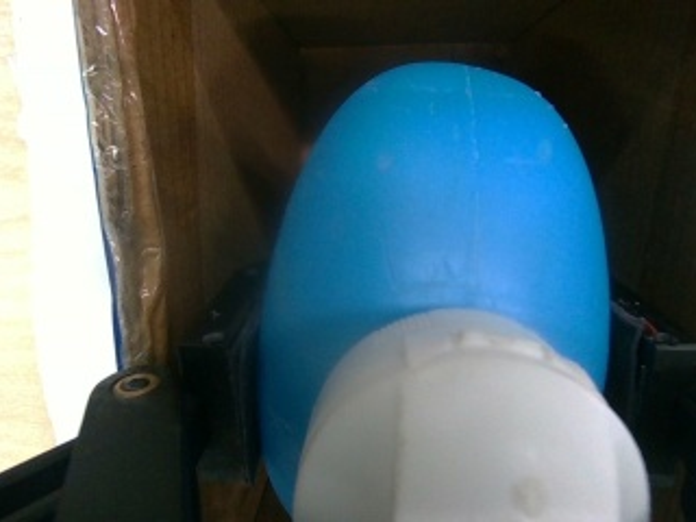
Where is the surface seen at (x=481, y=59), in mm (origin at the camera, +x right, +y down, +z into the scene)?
(61, -92, 212)

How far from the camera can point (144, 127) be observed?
0.069 m

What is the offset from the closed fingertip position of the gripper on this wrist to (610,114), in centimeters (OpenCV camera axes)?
(5.1, -4.4, 0.2)

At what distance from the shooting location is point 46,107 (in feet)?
0.765

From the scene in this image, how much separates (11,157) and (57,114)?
0.041 metres

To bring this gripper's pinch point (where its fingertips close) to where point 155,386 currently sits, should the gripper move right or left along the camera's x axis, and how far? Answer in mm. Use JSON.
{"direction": "left", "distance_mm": 42}

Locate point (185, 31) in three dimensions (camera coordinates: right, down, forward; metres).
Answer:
(-0.028, -0.040, 0.084)

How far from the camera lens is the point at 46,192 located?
0.243 metres

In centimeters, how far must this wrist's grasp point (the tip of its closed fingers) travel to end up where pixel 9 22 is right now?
24.9

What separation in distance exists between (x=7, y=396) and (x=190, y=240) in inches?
11.06

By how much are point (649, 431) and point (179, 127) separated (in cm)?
9.1

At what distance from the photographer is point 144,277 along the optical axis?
74 mm

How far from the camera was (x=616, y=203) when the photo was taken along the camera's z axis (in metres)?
0.096

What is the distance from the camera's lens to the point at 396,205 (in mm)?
69

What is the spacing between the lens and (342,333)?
0.070 metres

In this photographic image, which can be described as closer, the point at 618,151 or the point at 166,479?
the point at 166,479

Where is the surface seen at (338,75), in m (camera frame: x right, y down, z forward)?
(-0.004, -0.086, 0.219)

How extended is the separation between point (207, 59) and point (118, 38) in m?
0.035

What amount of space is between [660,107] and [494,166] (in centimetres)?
5.1

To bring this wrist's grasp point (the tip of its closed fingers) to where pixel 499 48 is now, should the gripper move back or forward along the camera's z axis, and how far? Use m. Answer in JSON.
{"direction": "forward", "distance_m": 0.095}

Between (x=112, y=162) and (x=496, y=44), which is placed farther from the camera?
(x=496, y=44)

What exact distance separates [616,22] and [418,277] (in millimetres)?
98

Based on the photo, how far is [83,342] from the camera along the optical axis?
25.9 cm

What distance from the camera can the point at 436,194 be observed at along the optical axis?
0.069 metres

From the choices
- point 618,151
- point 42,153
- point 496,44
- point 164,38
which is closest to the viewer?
point 164,38

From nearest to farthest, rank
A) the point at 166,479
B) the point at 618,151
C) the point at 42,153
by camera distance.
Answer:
1. the point at 166,479
2. the point at 618,151
3. the point at 42,153

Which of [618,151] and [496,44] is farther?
[496,44]
